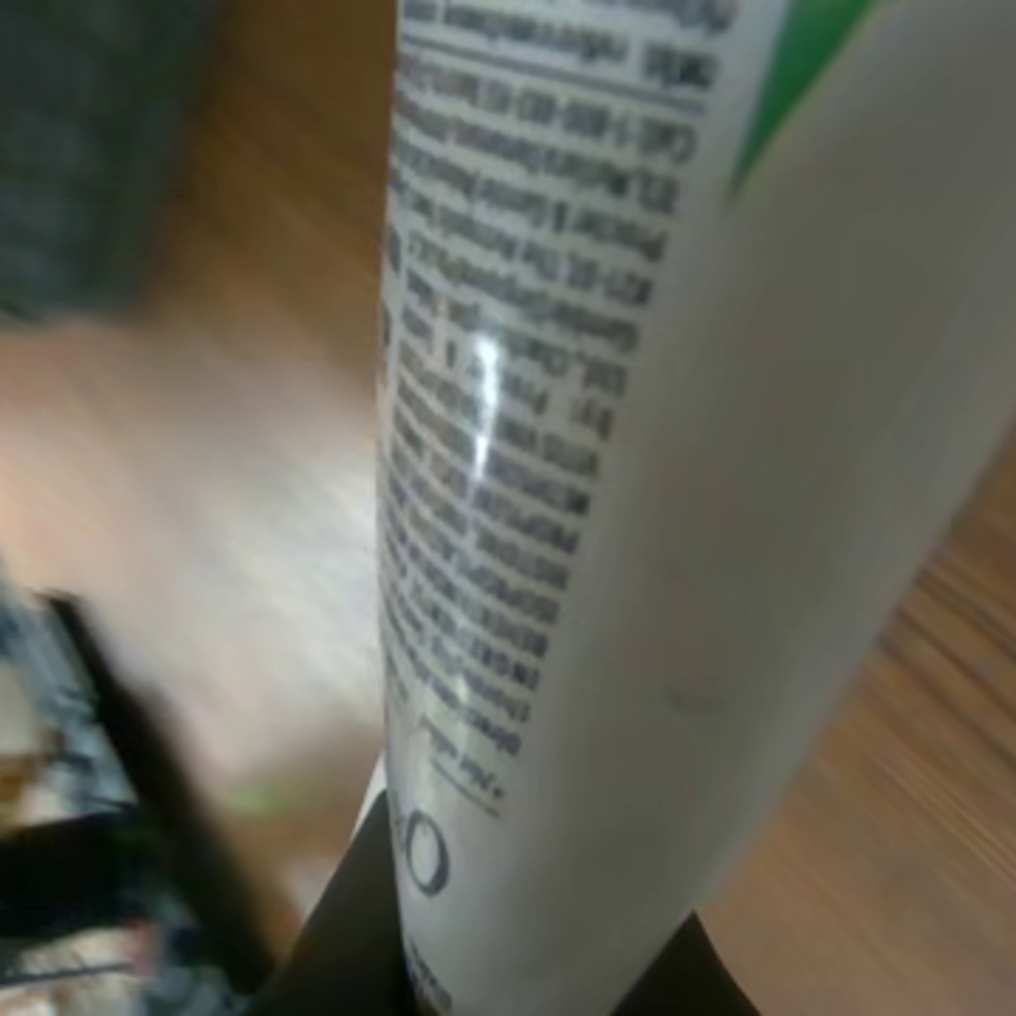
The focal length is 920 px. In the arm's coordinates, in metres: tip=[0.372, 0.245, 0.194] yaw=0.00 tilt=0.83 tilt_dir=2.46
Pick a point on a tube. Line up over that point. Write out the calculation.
Tube: pixel (670, 424)
Going straight down, the gripper lands at: (975, 668)
Offset right in the image ≈ 0.034 m, after correcting for the viewing angle (in raw pixels, the point is left of the landing spot)
Offset up in the image ≈ 0.039 m
Image right, in the arm's axes = (cos(yaw), sin(yaw)) = (cos(0.00), sin(0.00)) = (1.000, 0.000)
Image up, in the arm's axes = (-sin(yaw), cos(yaw)) = (0.000, 1.000)
Move = offset right * image right + offset up * image up = 0.034 * (1.000, 0.000) + 0.039 * (0.000, 1.000) = (0.034, 0.039) m
New position = tip + move = (0.372, 0.245) + (0.034, 0.039) = (0.406, 0.284) m
Length of the move = sqrt(0.034^2 + 0.039^2) = 0.052 m
Lined up before moving (within 0.02 m)? 0.052 >= 0.02, so no
